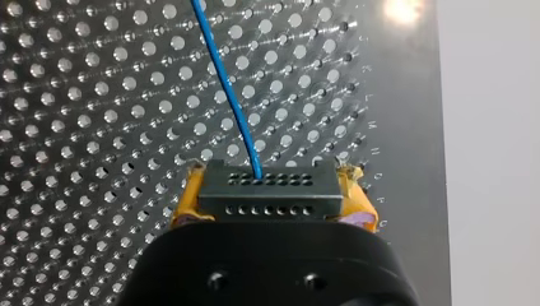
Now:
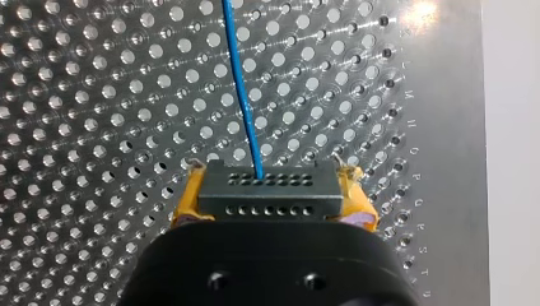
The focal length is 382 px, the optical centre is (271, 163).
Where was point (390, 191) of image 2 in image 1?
hidden
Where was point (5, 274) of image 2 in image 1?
out of view
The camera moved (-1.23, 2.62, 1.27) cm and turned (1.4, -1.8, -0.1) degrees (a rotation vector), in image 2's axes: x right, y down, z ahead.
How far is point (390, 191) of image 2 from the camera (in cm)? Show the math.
Same point in image 1: hidden, so can't triangulate
Depth by eye ≈ 30.8 cm
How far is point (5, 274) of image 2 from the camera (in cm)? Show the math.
Same point in image 1: out of view, so can't triangulate
Depth by eye ≈ 31.8 cm
